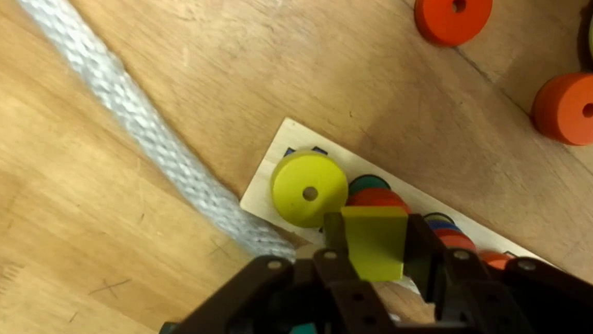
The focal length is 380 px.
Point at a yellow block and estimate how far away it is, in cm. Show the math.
Position in the image: (375, 245)
Edge pixels: (374, 206), (374, 281)
Span in the image = 281 - 206 = 75 px
Physical span ≈ 3.4 cm
Depth = focal length × physical span / span in the image = 380 × 3.4 / 75 = 17.2 cm
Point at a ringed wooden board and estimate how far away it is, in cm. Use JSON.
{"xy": [258, 195], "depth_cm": 19.7}
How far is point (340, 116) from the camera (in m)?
0.20
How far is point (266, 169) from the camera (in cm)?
19.4
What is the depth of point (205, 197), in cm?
19.0
